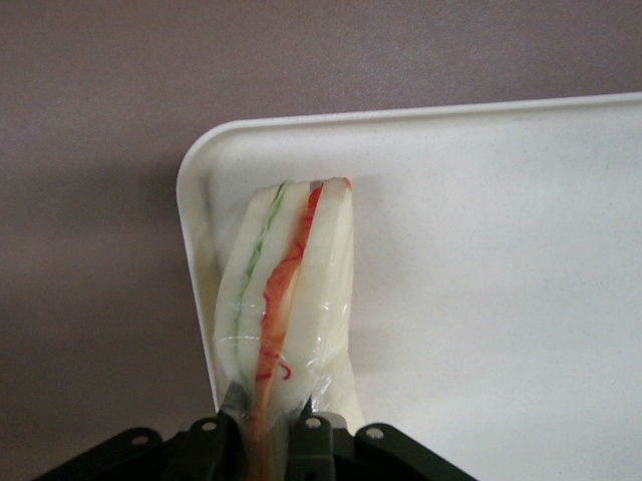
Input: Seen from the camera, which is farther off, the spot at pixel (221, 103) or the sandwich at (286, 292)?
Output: the spot at pixel (221, 103)
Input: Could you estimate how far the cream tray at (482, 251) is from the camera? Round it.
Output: about 8 in
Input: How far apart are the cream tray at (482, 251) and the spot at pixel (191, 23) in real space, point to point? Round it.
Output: about 7 in
